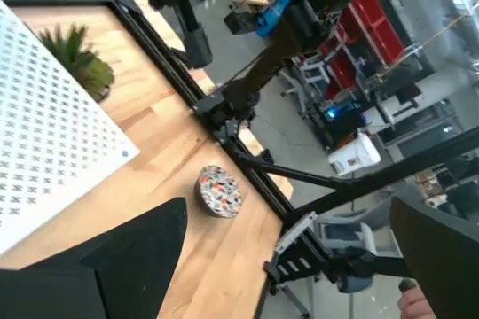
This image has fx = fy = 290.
Input: How much more must the gripper move forward for its fingers to be level with the white perforated box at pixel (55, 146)? In millimeters, please. Leave out the unit.
Output: 197
Input: how far left or right do the fingers have to go to be in line with the white perforated box
In millimeters, please.
Output: left by 238
